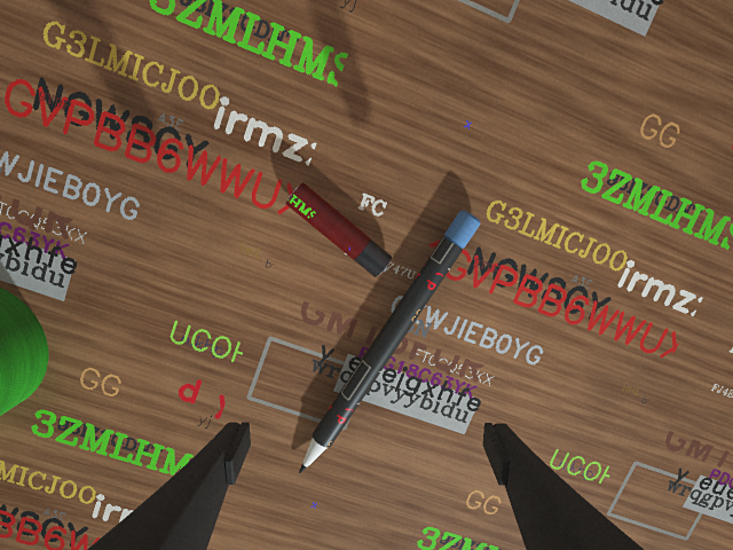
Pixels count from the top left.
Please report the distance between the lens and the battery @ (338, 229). Around 16.2 cm.
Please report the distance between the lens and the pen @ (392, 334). Around 17.2 cm.
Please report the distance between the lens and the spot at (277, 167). Around 16.7 cm.
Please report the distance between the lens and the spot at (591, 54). Around 16.5 cm.
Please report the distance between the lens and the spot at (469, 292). Around 18.0 cm.
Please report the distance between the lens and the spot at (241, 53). Around 15.9 cm.
